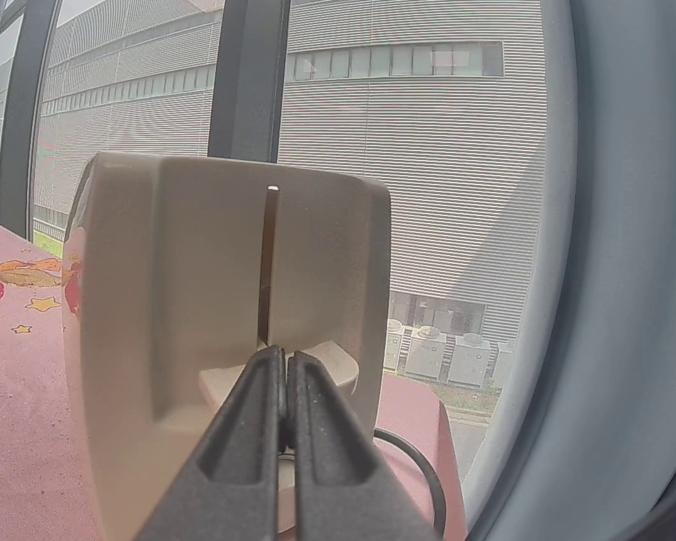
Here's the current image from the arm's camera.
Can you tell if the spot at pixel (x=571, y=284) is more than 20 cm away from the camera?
yes
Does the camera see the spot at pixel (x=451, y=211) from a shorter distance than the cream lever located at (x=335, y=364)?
no
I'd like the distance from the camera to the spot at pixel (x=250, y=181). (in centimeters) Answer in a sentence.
The spot at pixel (x=250, y=181) lies at roughly 9.0 cm from the camera.
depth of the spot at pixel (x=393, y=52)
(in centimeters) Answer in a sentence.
The distance from the camera to the spot at pixel (x=393, y=52) is 49.6 cm.
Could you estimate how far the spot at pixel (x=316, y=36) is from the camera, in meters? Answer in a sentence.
From where the picture was taken, the spot at pixel (x=316, y=36) is about 0.537 m away.
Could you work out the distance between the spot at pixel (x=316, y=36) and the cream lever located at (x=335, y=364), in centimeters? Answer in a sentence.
The distance of the spot at pixel (x=316, y=36) from the cream lever located at (x=335, y=364) is about 64.9 cm.
